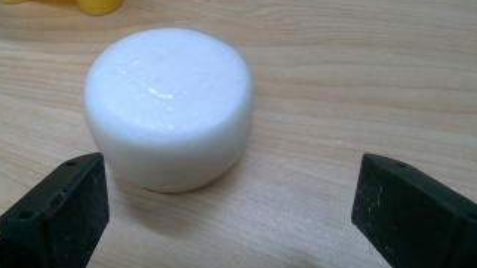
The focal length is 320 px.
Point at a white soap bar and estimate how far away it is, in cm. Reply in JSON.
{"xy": [168, 89], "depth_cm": 11.4}
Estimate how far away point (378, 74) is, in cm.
16.7
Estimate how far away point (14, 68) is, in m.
0.176
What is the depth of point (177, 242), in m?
0.122
